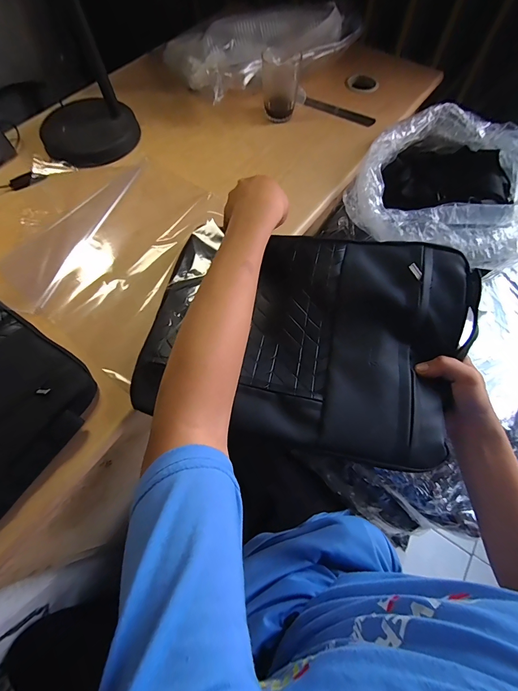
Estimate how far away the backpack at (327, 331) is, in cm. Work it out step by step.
Edges: (164, 290), (463, 358)
Physical size ≈ 35.7 cm
Apparent size = √((463 - 164)² + (358 - 290)²) = 307 px
Focal length ≈ 320 px
Depth = focal length · physical size / apparent size = 320 · 35.7 / 307 = 37.2 cm
